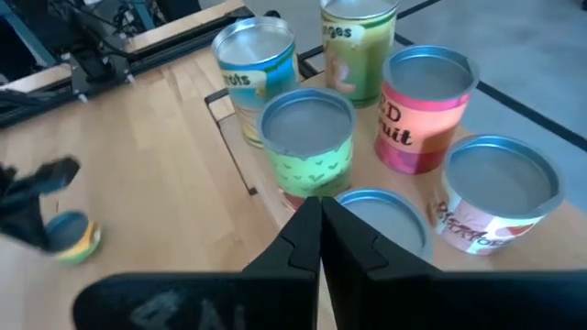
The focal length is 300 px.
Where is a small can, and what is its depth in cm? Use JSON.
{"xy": [498, 191], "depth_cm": 18.5}
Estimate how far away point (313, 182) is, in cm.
20.1
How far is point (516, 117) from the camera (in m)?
1.52
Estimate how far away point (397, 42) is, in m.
2.03
